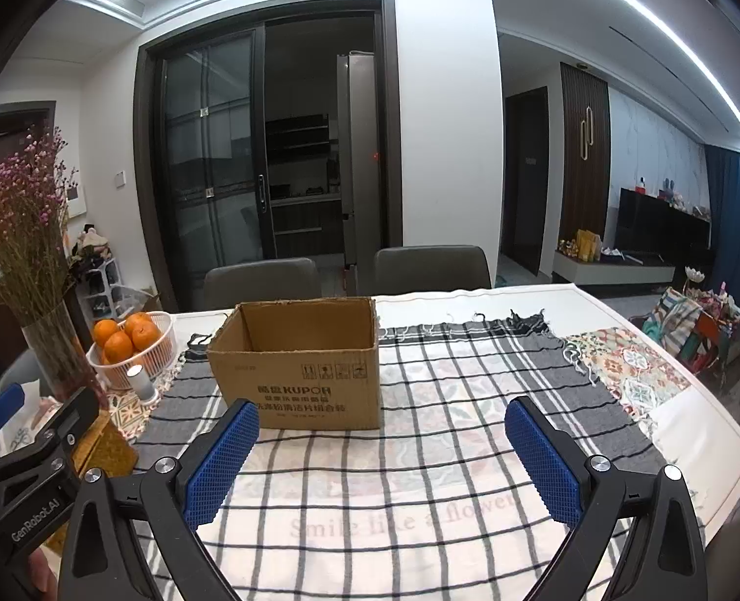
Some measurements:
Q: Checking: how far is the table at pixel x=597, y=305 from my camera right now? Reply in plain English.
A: It's about 0.737 metres away.
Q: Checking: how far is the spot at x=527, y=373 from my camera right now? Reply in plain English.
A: It's about 0.502 metres away.
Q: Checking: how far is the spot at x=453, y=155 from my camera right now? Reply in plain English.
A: It's about 1.447 metres away.
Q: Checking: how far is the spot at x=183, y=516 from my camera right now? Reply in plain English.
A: It's about 0.048 metres away.
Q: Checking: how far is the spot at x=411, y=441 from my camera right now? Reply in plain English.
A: It's about 0.393 metres away.
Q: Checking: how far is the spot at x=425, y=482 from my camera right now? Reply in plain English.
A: It's about 0.327 metres away.
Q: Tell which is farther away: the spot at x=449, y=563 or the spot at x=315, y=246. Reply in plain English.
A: My answer is the spot at x=315, y=246.
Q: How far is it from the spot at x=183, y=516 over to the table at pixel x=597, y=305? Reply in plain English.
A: My estimate is 1.013 metres.
